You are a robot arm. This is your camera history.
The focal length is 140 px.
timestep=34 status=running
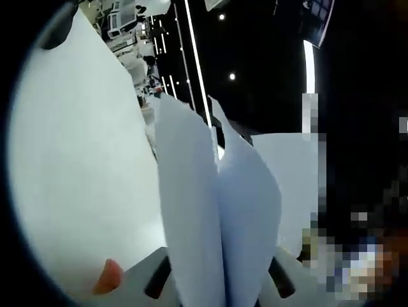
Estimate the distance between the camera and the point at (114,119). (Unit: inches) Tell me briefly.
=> Maybe 7.5 inches.
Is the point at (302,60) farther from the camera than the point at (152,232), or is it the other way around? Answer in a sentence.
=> The point at (302,60) is further away.
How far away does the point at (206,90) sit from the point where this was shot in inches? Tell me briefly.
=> Close to 155.4 inches.
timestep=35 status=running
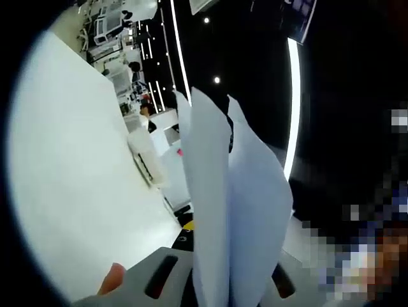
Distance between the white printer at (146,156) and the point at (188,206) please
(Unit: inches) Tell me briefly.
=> approx 36.2 inches
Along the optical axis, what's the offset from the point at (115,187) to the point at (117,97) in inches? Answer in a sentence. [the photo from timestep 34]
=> My estimate is 5.1 inches.
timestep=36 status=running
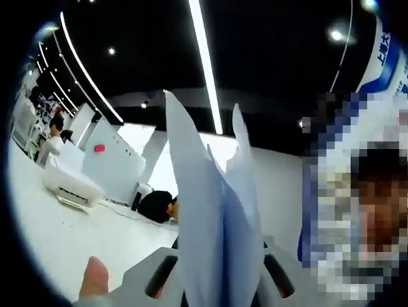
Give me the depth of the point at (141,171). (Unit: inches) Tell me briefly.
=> Estimated at 58.5 inches.
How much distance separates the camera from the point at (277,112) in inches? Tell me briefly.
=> Roughly 85.9 inches.
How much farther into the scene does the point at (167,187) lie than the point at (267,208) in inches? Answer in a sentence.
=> The point at (167,187) sits 20.7 inches further back.
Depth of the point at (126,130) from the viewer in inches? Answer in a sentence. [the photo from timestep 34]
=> It's 10.6 inches away.
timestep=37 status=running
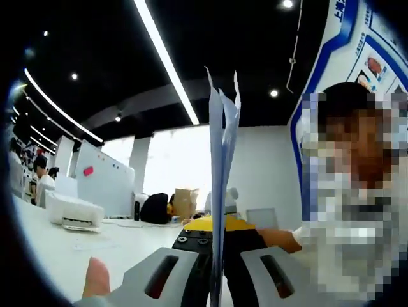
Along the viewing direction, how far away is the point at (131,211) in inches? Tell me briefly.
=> Roughly 50.8 inches.
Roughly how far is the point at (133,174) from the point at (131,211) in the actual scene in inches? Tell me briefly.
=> About 17.9 inches, straight-line.
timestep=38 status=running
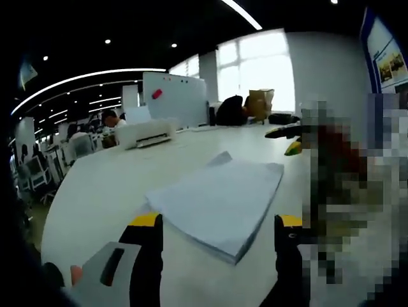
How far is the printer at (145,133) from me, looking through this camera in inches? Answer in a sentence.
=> I'd say 31.0 inches.
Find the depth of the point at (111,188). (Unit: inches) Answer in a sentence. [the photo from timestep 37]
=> The camera is 40.8 inches from the point at (111,188).
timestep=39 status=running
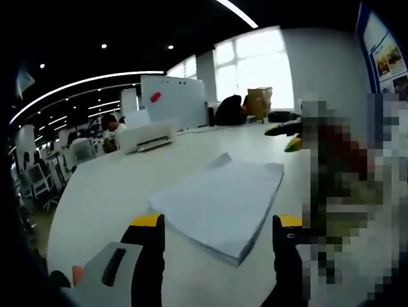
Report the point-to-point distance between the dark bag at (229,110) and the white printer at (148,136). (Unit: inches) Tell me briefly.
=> Estimated: 40.5 inches.
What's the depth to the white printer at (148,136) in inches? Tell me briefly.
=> 31.9 inches.
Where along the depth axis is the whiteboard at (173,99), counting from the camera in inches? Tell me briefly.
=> Depth: 50.7 inches.
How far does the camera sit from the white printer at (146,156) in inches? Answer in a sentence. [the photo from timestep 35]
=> I'd say 30.5 inches.
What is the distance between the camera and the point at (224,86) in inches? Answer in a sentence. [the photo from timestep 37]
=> The depth is 88.0 inches.
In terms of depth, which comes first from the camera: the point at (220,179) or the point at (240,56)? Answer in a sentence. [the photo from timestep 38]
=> The point at (220,179) is in front.
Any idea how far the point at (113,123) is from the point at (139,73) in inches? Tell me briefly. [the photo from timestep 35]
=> Estimated: 108.9 inches.
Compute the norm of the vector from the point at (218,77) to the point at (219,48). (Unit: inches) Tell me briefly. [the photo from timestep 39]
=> Estimated: 32.1 inches.
